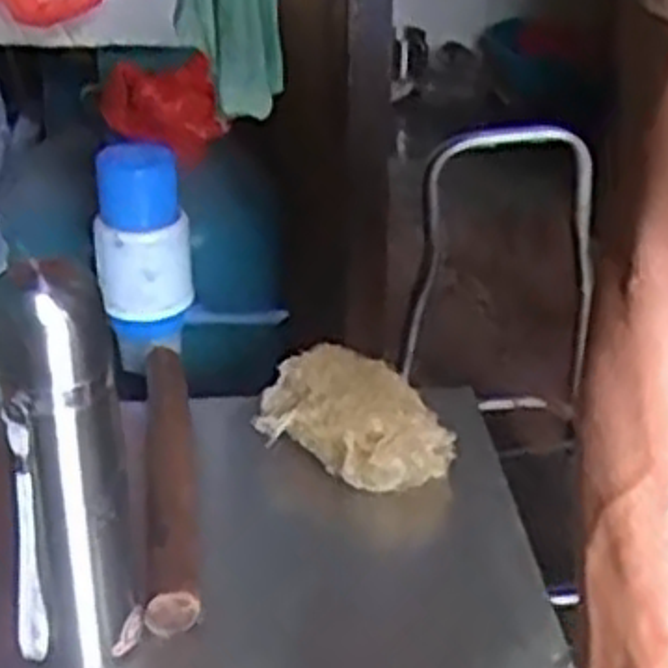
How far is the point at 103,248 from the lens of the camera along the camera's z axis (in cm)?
97.7

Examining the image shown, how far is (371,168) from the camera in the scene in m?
1.171

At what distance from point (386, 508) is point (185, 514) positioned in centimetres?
14.1

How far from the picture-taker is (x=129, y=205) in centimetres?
95.6

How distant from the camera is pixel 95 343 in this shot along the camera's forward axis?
1.970ft

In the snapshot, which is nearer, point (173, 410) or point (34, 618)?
point (34, 618)

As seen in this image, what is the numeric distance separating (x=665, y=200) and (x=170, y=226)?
653 mm

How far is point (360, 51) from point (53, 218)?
0.429 m

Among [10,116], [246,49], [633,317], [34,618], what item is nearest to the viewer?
[633,317]

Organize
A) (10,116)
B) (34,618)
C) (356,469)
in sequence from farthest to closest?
(10,116)
(356,469)
(34,618)

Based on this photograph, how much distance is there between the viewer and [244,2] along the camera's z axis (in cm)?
89.3

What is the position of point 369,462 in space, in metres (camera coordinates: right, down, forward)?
(0.024, 0.088, 0.799)

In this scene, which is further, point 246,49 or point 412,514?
point 246,49

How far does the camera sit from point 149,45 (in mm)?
1154

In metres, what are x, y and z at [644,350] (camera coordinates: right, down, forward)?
(0.107, 0.006, 0.406)

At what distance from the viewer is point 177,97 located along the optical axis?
117.0cm

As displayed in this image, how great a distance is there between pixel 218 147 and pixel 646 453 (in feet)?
2.915

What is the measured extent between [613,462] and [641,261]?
70mm

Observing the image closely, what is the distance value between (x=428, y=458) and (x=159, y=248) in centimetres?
31.9

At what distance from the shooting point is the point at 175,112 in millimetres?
1170

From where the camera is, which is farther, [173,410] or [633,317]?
[173,410]

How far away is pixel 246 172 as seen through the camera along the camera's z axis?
123.7cm

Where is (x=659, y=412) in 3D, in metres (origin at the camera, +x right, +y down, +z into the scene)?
(0.111, 0.027, 0.403)
